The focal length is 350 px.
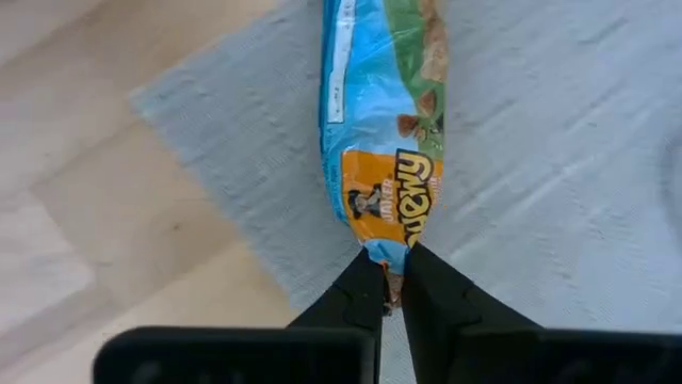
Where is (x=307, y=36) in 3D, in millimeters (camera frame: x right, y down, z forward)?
(-12, -53, 114)

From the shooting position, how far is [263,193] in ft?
0.371

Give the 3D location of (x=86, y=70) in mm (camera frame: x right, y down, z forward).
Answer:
(-78, -38, 104)

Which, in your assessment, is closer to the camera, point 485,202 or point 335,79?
point 335,79

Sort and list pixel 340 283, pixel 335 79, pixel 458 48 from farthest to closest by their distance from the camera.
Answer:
pixel 458 48 → pixel 335 79 → pixel 340 283

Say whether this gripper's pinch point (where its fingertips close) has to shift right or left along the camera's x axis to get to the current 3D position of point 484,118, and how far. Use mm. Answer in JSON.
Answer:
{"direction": "right", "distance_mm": 41}

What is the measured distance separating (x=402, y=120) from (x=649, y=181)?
0.381 ft

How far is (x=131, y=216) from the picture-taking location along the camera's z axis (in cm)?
10.7

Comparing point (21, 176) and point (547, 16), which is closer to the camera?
point (21, 176)

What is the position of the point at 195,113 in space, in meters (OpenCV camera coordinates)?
(-0.047, -0.026, 0.109)

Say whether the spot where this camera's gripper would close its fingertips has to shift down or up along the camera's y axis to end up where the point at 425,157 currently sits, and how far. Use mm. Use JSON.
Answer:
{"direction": "up", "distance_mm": 30}

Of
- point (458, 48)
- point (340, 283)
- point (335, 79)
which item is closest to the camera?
point (340, 283)

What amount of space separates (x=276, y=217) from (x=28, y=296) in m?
0.077

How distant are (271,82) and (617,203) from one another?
0.459ft

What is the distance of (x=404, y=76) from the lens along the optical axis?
0.314ft

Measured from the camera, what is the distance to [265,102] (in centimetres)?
11.2

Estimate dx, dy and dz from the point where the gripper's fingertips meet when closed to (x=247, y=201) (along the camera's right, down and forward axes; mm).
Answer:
(-41, -17, 3)

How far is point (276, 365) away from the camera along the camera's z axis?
0.035m

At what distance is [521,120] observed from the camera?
0.418 feet

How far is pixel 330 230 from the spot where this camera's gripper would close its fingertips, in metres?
0.018

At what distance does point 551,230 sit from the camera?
0.131 metres

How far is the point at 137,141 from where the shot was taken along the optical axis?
0.349ft

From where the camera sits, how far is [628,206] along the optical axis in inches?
5.36

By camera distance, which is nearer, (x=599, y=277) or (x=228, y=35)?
(x=228, y=35)

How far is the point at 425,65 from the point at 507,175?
0.183 ft

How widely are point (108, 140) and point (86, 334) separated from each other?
0.197ft
